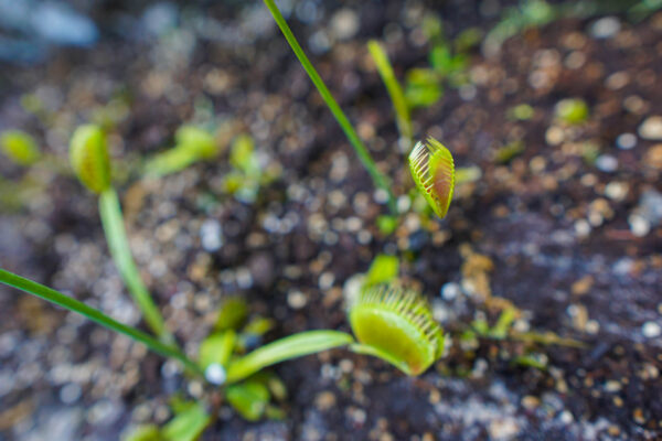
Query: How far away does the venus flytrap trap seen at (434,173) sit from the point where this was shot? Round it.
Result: Approx. 0.10 m.
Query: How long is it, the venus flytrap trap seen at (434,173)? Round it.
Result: Approx. 0.02 m.
